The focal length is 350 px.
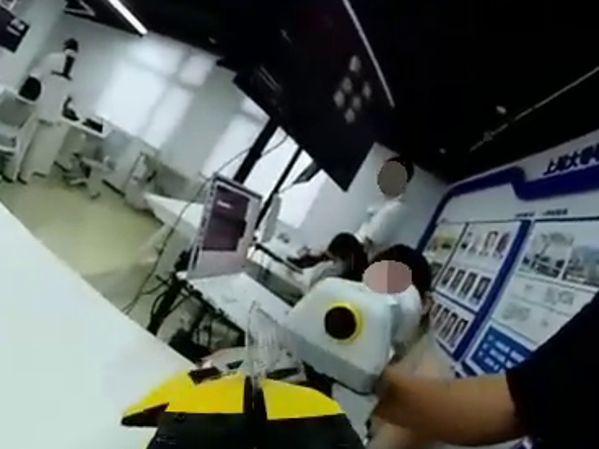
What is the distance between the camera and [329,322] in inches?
8.36

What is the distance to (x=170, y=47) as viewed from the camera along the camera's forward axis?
4553 mm

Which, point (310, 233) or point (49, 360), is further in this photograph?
point (310, 233)

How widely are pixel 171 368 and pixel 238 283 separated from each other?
373 mm

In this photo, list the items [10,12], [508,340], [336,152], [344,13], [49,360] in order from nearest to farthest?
[49,360]
[344,13]
[336,152]
[508,340]
[10,12]

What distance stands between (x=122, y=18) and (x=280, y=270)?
5.321 metres

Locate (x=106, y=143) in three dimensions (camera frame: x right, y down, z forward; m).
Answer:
(-2.646, -1.123, 4.147)

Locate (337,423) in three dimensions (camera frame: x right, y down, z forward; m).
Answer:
(0.011, 0.050, 0.076)

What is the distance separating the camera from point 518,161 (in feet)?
8.426

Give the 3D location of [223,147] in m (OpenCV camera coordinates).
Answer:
(-1.022, -1.059, 4.552)

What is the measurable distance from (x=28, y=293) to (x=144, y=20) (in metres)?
5.350

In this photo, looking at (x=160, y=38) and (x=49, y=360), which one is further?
(x=160, y=38)

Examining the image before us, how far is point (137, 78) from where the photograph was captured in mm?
4498

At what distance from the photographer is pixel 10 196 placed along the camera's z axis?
226.1 cm

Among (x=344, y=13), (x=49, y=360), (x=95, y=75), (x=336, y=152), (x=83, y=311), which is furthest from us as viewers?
(x=95, y=75)

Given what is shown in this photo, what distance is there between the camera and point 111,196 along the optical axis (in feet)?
14.454

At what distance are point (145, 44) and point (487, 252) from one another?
5.368m

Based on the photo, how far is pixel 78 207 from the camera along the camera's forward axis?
3177 mm

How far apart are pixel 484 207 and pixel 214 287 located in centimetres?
293.0

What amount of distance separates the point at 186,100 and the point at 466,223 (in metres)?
3.983

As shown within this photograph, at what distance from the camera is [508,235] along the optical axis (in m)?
2.246

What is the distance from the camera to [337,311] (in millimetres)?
211

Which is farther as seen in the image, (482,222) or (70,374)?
(482,222)
